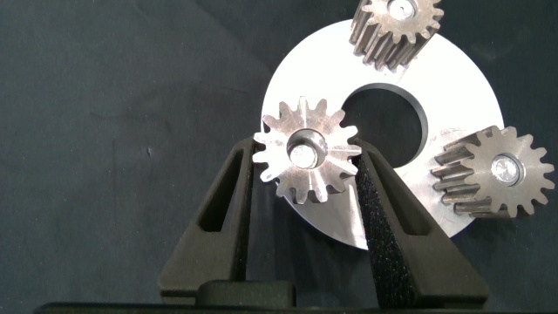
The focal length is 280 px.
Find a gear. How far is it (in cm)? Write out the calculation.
Pixel: (307, 153)
Endpoints: (266, 148), (360, 153)
Apparent size = √((360 - 266)² + (153 - 148)²) = 94 px
Physical size ≈ 3.6 cm
Distance = focal length · physical size / apparent size = 280 · 3.6 / 94 = 10.7 cm
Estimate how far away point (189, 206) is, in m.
0.158
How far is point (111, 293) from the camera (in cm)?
14.7
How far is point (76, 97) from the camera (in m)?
0.171
